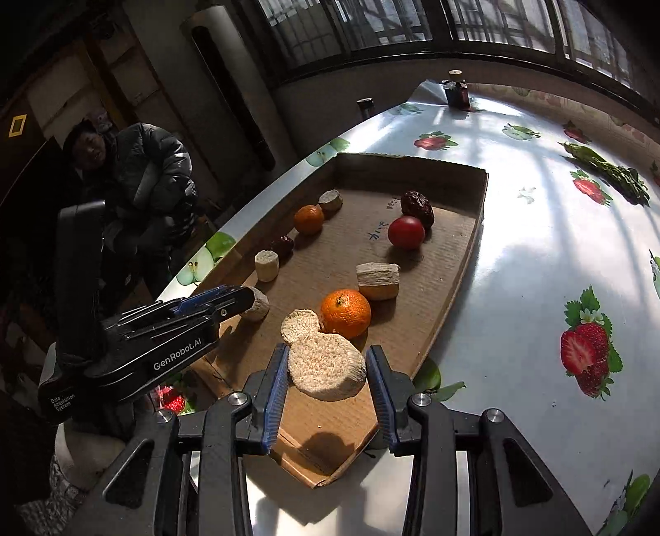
Q1. Which has the larger distance to the camera, the surface at x=327, y=327 or the surface at x=313, y=287? Return JSON.
A1. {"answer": "surface at x=313, y=287"}

Q2. how far is it the surface at x=239, y=307 to the surface at x=383, y=318
Use centimetres. Return JSON.
A2. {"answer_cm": 11.1}

Q3. Tell me which of the surface at x=239, y=307 and the surface at x=125, y=292 sits nearer to the lens. Return JSON.
A3. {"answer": "surface at x=239, y=307"}

Q4. How far away does the surface at x=274, y=110 sit from the point where this was shot? Use centimetres. Return JSON.
A4. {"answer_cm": 154.5}

Q5. camera to the surface at x=383, y=318 distance pls
Use centimetres. Return JSON.
A5. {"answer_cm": 18.5}

Q6. For this image, determine the depth of the surface at x=501, y=342. Use centimetres. Return JSON.
A6. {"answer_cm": 14.3}

Q7. Using depth, how far is the surface at x=501, y=342 from the surface at x=313, y=287? Use centimetres. Return JSON.
A7. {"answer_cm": 16.2}

